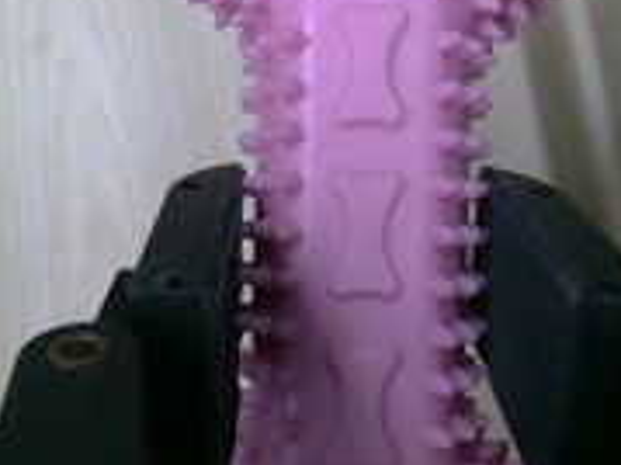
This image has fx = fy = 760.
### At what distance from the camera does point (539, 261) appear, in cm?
7.5

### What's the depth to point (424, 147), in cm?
7.7

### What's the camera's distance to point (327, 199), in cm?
7.7

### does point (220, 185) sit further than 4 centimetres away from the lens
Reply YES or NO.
YES

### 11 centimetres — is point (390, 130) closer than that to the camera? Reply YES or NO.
YES

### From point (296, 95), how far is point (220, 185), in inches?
0.7

